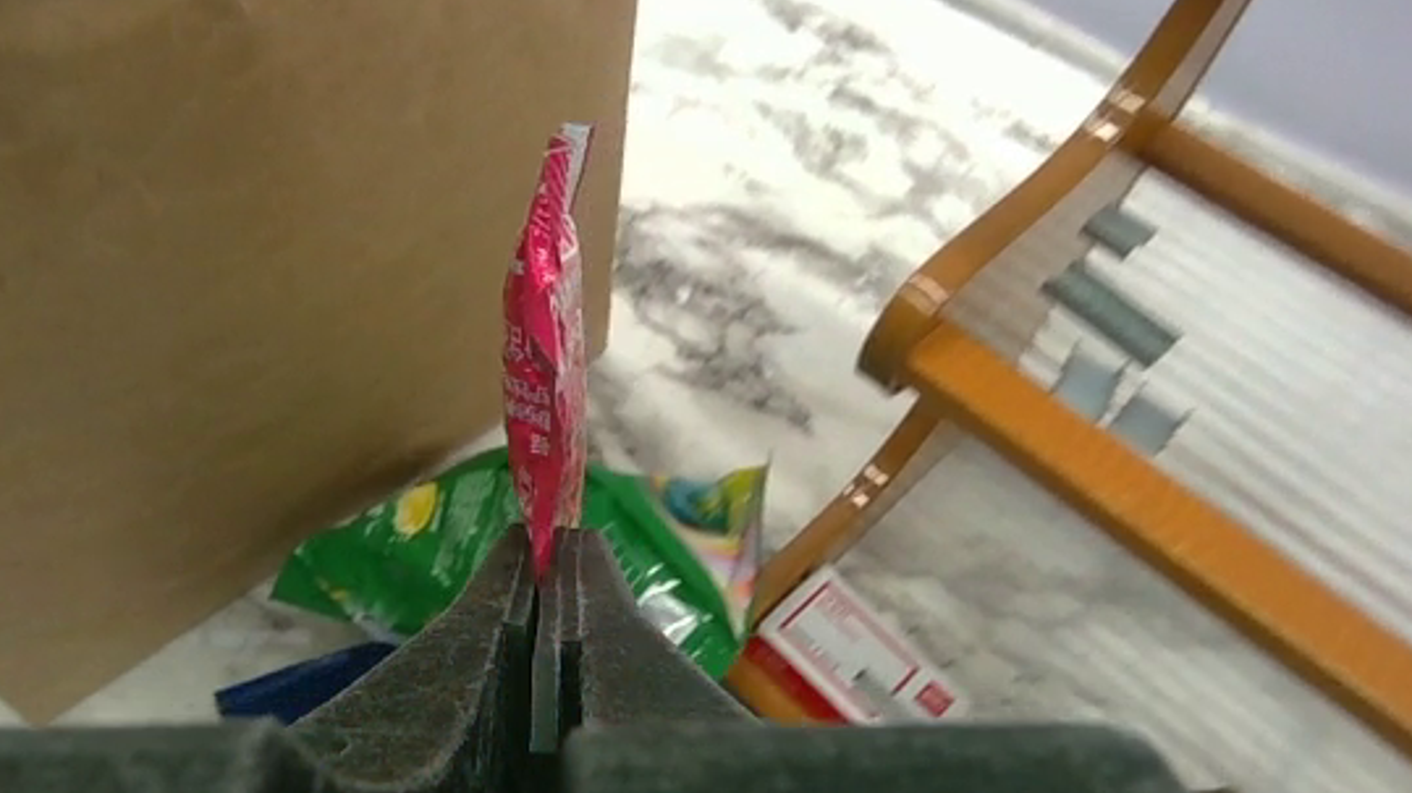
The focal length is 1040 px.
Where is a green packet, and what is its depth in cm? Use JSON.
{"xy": [391, 569], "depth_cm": 31.6}
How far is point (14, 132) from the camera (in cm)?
19.0
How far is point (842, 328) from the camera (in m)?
0.470
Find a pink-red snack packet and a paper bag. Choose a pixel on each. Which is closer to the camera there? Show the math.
Pink-red snack packet: at (543, 283), depth ~ 12.5 cm
Paper bag: at (163, 92), depth ~ 20.6 cm
Compare the depths: 12.5 < 20.6
Closer to the camera: pink-red snack packet
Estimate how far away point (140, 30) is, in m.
0.194
